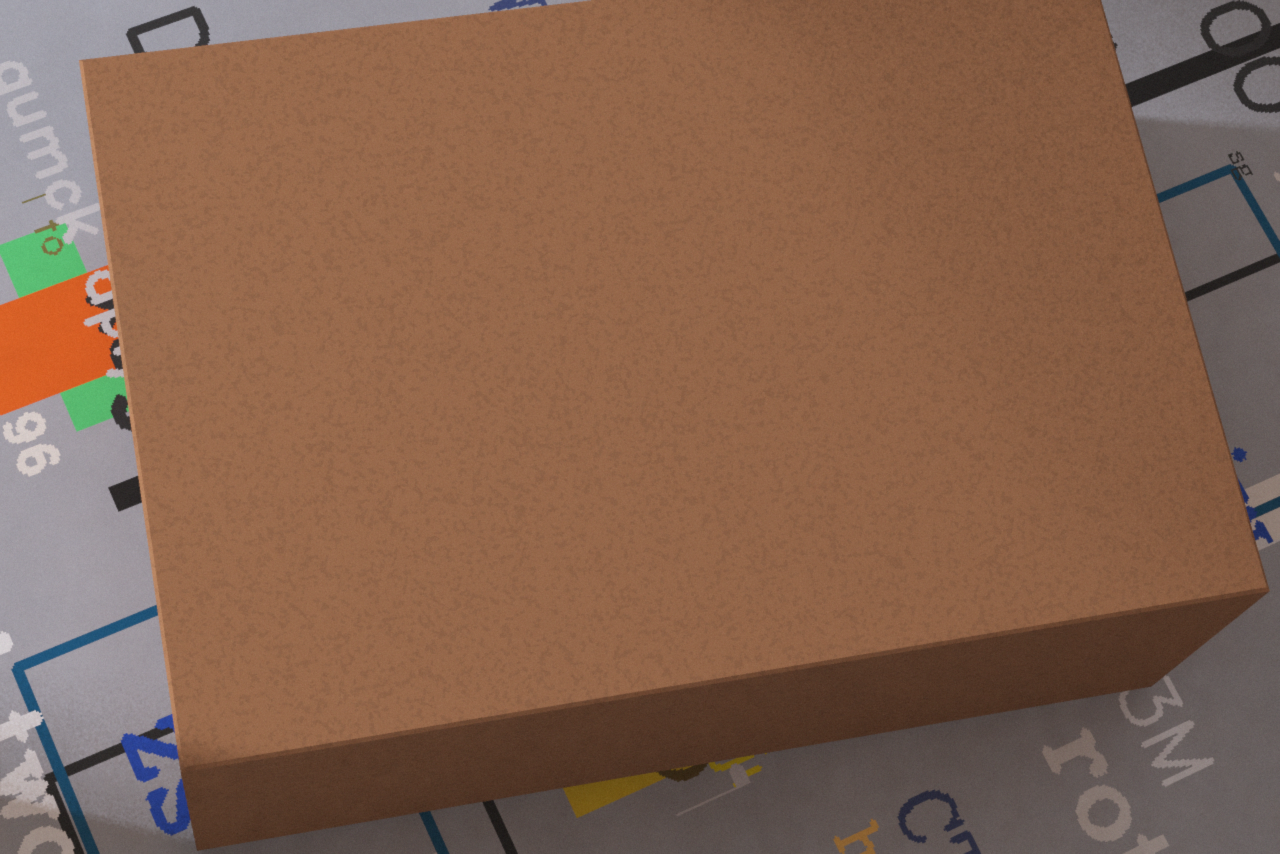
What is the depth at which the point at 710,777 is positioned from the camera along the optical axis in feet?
2.01

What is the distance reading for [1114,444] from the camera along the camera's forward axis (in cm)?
56.2

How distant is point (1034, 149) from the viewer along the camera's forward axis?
585 mm

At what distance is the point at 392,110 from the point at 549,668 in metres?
0.13

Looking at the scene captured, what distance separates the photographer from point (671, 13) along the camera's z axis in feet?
1.92

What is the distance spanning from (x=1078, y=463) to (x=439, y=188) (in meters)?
0.15

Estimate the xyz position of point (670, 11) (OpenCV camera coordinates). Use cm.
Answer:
(0.7, -9.4, 58.5)

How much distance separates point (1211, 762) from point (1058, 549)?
0.11 metres

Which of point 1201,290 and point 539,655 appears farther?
point 1201,290

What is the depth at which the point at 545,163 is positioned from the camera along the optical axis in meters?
0.57

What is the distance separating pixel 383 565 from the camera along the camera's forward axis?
0.53 meters

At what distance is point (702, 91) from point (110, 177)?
0.433 feet

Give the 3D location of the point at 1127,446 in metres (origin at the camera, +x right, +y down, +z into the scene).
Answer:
(0.106, 0.004, 0.562)

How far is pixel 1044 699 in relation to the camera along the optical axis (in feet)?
2.04

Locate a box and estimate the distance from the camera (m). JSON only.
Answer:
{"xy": [647, 392], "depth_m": 0.553}

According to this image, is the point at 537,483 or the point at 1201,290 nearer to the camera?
the point at 537,483

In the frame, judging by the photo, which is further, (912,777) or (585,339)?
(912,777)

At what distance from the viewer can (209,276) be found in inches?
21.65
